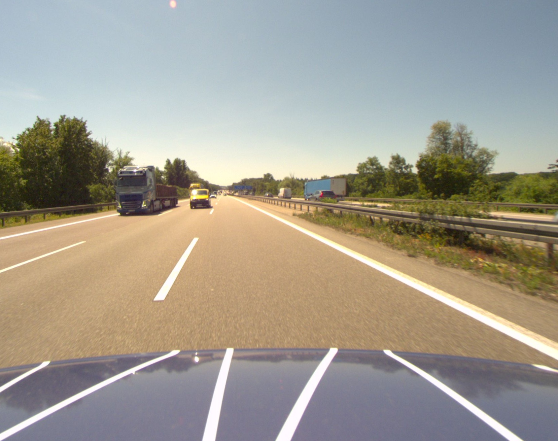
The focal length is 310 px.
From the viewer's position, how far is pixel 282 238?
35.4ft

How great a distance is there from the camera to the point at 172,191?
3280 centimetres

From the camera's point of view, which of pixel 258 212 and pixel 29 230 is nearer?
pixel 29 230

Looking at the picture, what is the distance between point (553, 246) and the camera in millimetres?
5886

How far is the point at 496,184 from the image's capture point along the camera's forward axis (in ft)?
126

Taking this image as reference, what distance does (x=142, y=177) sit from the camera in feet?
72.1

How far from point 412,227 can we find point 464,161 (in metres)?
39.8

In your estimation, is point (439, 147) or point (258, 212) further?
point (439, 147)

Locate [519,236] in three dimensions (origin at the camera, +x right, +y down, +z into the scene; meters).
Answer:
(4.22, 0.24, 6.37)

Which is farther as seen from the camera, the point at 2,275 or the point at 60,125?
the point at 60,125

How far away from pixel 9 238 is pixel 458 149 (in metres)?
50.3

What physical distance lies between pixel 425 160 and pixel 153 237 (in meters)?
41.1

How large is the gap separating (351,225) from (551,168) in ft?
107

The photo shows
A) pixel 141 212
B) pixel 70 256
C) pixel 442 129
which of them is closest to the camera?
pixel 70 256

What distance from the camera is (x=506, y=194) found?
37.7 m

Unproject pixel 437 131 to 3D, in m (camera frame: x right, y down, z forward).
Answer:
(22.60, -13.35, 48.70)

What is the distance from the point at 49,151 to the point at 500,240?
31.5 metres

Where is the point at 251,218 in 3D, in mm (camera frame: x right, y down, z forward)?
(-1837, -122, 18268)

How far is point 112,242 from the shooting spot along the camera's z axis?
9.93m

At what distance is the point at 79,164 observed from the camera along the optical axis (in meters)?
29.8

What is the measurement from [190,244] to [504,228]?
25.9 feet

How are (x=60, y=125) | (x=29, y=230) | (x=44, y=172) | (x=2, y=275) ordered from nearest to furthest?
(x=2, y=275), (x=29, y=230), (x=44, y=172), (x=60, y=125)

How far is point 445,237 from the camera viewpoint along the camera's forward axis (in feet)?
27.5
